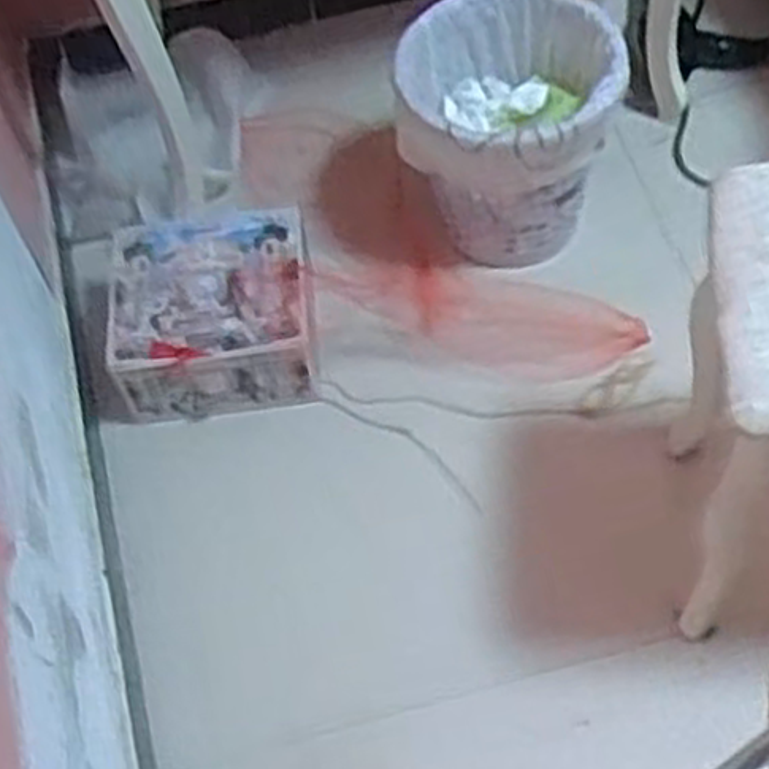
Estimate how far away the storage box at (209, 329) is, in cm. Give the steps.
Opposite edges: (210, 217), (210, 417)
Physical size ≈ 26.7 cm
Size in pixels = 417 - 217 = 200 px
Focal length ≈ 1180 px
Depth = focal length × physical size / size in pixels = 1180 × 26.7 / 200 = 157.5 cm
